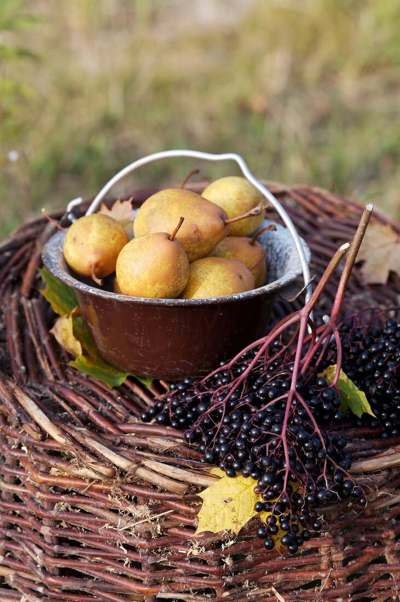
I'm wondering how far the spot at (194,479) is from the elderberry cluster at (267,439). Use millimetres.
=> Roughly 51 mm.
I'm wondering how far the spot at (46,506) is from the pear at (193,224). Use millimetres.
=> Roughly 207 mm.
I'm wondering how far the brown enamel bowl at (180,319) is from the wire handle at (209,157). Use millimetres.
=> Roughly 151 mm.
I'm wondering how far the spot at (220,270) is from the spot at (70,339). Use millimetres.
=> Roughly 129 mm.
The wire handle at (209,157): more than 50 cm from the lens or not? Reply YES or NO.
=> YES.
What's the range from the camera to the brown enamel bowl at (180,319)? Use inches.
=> 21.0 in.
